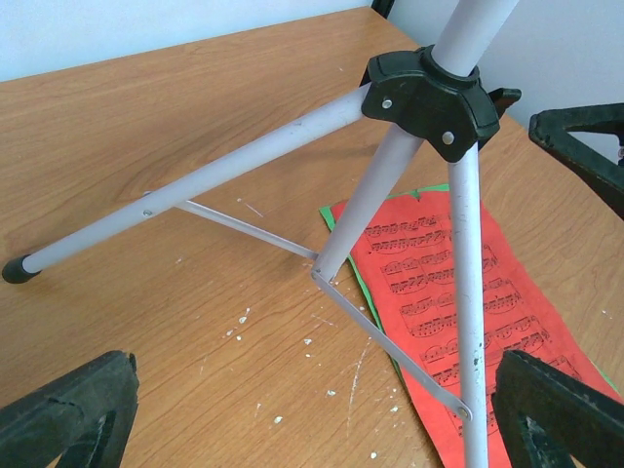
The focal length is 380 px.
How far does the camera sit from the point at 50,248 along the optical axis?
0.267 metres

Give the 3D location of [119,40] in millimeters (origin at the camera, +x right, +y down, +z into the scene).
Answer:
(-232, -239, 463)

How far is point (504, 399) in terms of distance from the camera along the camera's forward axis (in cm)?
8.9

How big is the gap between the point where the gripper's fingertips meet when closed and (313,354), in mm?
243

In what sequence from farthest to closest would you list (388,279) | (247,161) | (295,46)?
(295,46), (388,279), (247,161)

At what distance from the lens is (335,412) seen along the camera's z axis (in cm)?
30.6

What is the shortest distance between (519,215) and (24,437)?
0.546 metres

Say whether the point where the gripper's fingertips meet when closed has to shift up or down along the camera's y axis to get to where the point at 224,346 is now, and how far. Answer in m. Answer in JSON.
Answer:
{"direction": "down", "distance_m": 0.056}

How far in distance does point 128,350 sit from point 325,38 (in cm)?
54.8

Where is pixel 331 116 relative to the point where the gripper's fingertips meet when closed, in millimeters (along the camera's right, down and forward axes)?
(9, -89, 78)

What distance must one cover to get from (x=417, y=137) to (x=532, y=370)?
134 millimetres

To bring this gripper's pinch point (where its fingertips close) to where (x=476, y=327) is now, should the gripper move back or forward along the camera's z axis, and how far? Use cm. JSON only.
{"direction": "forward", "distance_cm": 10.0}

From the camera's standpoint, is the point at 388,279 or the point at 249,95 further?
the point at 249,95

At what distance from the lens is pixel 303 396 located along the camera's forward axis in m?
0.307

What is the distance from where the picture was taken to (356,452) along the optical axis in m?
0.294

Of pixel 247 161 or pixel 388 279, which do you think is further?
pixel 388 279

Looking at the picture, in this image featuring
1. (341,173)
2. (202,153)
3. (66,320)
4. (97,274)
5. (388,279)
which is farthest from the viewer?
(341,173)

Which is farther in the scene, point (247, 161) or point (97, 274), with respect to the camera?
point (97, 274)

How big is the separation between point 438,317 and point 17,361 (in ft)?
1.162

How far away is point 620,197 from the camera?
0.190 m

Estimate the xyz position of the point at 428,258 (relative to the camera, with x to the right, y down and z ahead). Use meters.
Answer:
(0.130, 0.026, 0.414)

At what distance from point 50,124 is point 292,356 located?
1.113 feet

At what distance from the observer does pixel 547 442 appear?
7.8cm

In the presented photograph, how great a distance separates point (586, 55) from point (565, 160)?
0.524 metres

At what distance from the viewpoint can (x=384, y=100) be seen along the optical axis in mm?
165

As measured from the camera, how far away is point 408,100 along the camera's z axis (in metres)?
0.166

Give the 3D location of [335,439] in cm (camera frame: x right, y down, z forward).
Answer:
(2.1, 15.9, 29.5)
